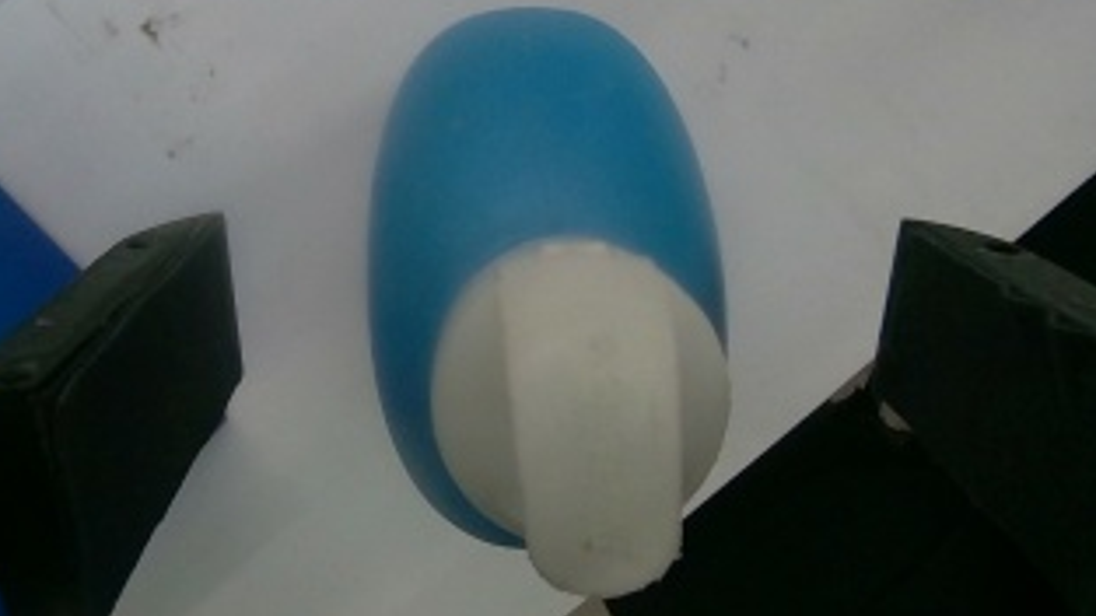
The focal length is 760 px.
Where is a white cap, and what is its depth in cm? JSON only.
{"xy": [579, 365], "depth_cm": 7.4}
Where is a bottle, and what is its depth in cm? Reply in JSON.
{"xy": [548, 313], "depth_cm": 7.8}
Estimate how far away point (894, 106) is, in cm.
27.1
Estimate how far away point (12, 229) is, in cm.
24.7
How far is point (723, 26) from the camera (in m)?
0.266
